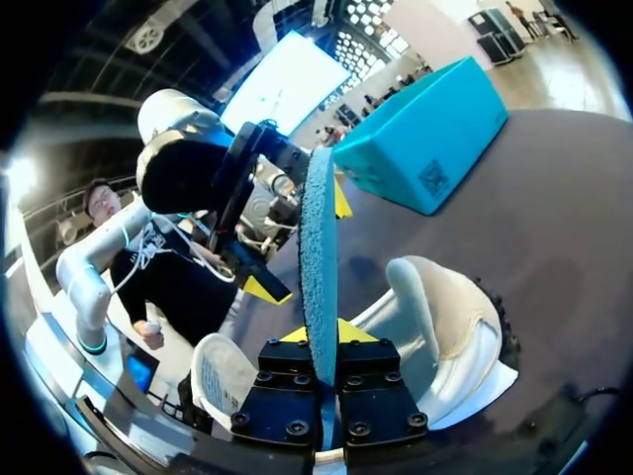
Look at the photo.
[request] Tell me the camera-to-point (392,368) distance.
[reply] ~7 centimetres
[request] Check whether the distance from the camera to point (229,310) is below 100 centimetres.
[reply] yes
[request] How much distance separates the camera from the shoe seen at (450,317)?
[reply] ~7 centimetres
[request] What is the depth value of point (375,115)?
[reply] ~53 centimetres
